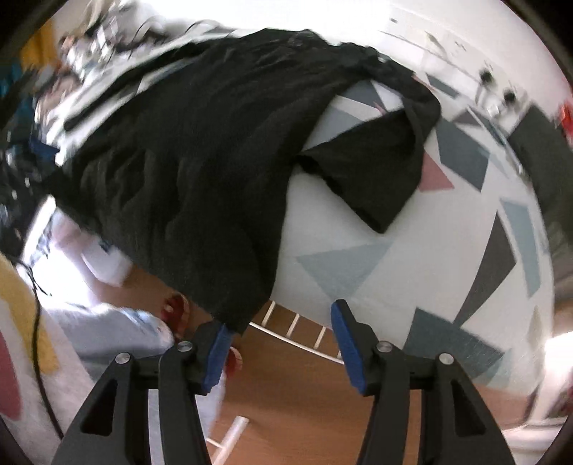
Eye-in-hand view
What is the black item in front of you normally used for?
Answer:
It is a piece of clothing, used for wearing on the body.
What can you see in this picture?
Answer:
A black garment is draped over a pale surface with grey and reddish triangles, with dark gripper fingers at the bottom and a brown floor below.
how far is it the patterned table near (412,272) to the surface at (140,291)
I need it in inches. Format: JSON
Answer:
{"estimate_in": 34}
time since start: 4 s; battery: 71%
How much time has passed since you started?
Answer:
4 seconds
Report the depth value at the patterned table near (412,272). I need it in inches. Format: JSON
Answer:
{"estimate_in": 5}
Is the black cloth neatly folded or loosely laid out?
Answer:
It is loosely laid out, with part of it hanging over the edge.
